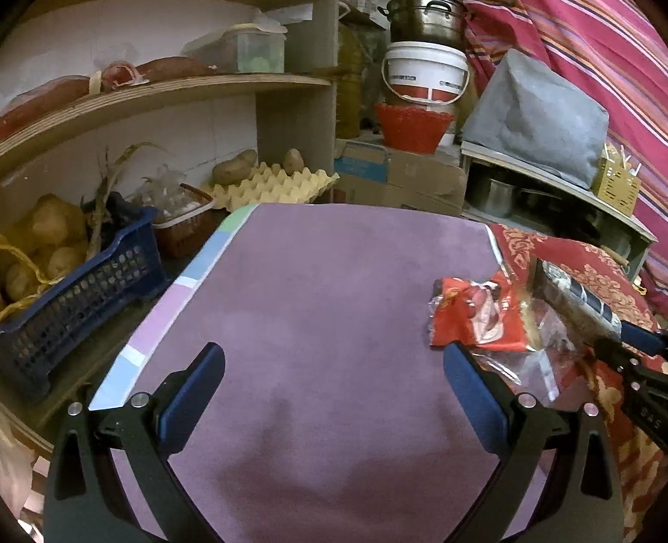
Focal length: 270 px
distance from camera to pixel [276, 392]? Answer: approximately 16.4 centimetres
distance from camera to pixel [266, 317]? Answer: approximately 21.9 centimetres
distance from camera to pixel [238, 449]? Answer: approximately 12.9 centimetres
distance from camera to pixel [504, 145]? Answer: approximately 68.5 centimetres
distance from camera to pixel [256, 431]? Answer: approximately 14.1 centimetres
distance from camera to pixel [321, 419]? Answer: approximately 15.0 centimetres
